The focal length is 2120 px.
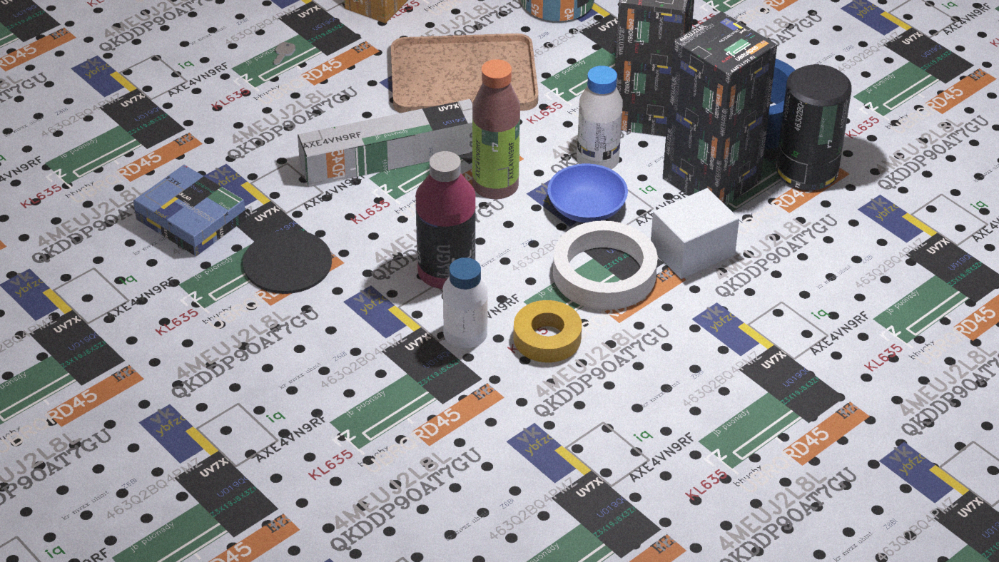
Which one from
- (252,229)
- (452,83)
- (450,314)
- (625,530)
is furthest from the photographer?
(452,83)

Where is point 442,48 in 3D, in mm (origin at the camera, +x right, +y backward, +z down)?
(-65, -2383, -261)

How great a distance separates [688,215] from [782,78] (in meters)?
0.261

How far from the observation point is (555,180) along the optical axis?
2.197 metres

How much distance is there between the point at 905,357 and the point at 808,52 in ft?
1.561

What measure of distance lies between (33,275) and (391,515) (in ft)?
1.575

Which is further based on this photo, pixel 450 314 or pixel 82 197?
pixel 82 197

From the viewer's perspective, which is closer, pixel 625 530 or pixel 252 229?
pixel 625 530

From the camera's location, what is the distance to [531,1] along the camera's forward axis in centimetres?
241.3

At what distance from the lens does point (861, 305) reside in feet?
6.891

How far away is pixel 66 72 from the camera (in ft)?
7.721

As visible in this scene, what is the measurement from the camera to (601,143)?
2.212 metres

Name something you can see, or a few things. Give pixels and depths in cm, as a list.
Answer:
- bowl [587, 192]: 221.1 cm

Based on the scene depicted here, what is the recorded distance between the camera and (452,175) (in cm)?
202.8

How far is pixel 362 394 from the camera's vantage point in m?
2.011

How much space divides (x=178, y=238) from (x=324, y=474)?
0.343m

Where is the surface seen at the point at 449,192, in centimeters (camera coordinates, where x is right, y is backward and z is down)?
(-4.8, -203.8, -8.5)

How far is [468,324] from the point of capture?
2032 mm
